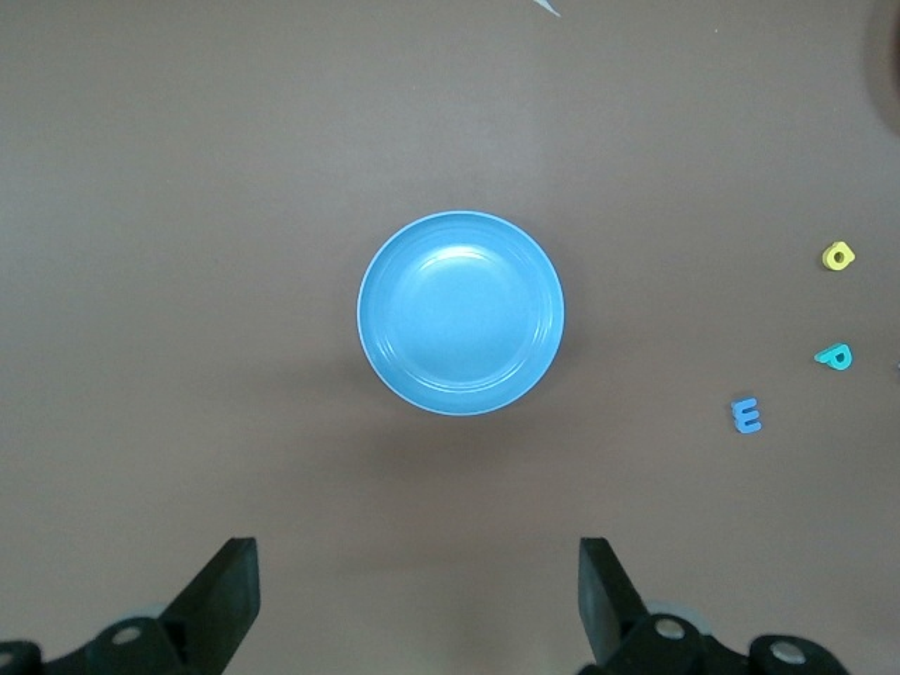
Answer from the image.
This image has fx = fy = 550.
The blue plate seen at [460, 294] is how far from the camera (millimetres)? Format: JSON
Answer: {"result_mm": 538}
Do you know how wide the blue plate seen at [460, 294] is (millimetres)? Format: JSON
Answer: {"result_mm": 197}
